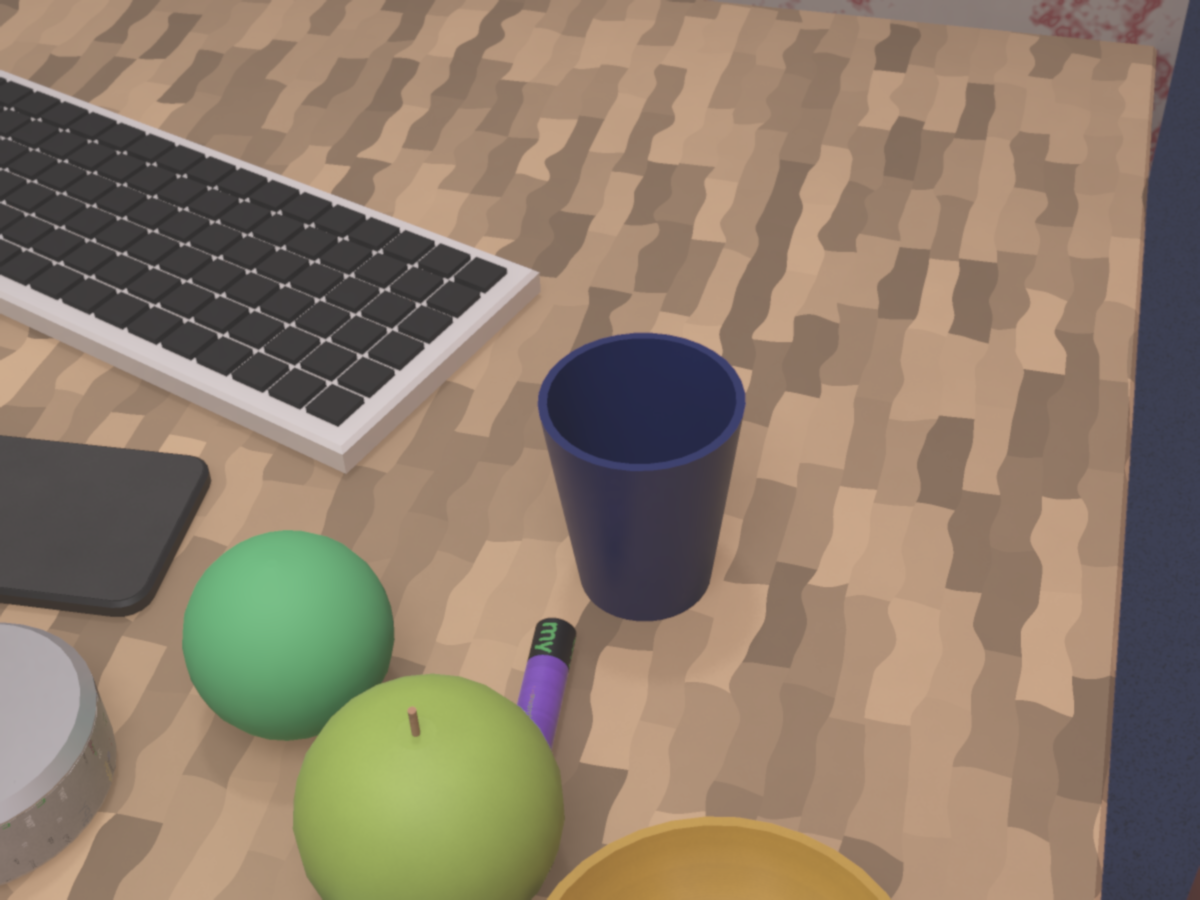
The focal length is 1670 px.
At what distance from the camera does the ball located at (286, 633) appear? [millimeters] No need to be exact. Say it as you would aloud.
four hundred ninety-nine millimetres
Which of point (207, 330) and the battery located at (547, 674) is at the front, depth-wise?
the battery located at (547, 674)
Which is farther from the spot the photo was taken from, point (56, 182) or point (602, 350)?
point (56, 182)
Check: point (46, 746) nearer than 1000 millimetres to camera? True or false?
true
